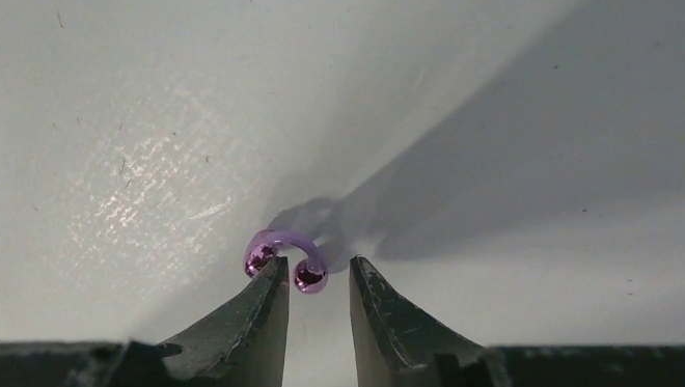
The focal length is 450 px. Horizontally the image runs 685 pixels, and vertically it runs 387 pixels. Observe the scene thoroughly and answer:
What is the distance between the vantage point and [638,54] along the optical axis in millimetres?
106

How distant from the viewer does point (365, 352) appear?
9.6 centimetres

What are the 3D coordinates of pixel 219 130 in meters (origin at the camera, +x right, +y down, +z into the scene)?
(-0.040, -0.020, 0.143)

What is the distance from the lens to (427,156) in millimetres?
130

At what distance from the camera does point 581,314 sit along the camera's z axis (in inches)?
5.67

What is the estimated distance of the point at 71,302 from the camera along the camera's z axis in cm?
21.6

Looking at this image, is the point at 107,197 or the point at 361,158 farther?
the point at 107,197

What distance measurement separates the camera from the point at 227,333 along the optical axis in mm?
80

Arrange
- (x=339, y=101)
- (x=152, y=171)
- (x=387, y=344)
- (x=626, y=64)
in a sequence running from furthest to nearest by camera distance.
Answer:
1. (x=152, y=171)
2. (x=339, y=101)
3. (x=626, y=64)
4. (x=387, y=344)

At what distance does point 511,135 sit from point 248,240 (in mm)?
96

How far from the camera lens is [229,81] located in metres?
0.13

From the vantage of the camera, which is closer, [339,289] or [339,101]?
[339,101]

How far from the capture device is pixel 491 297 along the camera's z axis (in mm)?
150

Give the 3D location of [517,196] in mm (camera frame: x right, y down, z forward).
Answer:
(50, 1, 130)

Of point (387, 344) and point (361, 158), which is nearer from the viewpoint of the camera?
point (387, 344)

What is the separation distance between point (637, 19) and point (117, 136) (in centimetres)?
15.5

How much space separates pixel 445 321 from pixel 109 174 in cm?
13.6

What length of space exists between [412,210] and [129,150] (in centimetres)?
10.2

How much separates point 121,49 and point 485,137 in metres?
0.11

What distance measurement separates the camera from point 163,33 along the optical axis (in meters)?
0.13

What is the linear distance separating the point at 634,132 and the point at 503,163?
3.1cm

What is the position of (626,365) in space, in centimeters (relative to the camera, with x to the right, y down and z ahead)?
(2.1, 1.3, 3.4)

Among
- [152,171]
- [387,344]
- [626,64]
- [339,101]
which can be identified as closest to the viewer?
[387,344]
